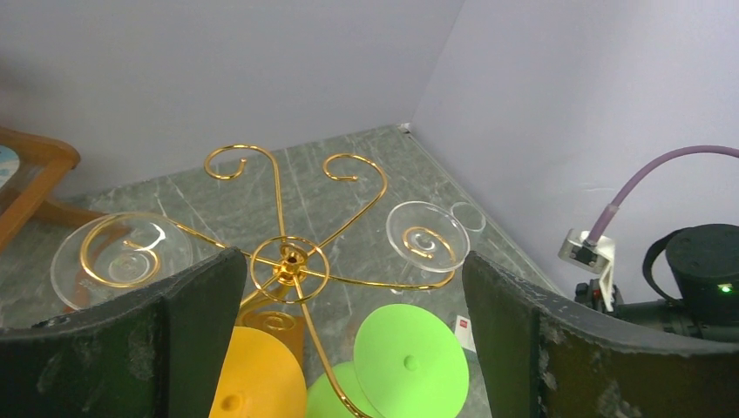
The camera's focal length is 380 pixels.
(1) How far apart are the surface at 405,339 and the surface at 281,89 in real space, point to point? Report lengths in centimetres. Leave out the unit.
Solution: 58.9
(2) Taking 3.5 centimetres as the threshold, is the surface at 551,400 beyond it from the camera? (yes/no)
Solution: Yes.
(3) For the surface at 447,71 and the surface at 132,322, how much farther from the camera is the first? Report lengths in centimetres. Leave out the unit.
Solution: 81.6
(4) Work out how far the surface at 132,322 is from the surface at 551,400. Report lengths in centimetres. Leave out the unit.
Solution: 8.9
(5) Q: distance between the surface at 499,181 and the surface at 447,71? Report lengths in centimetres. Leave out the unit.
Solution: 28.9
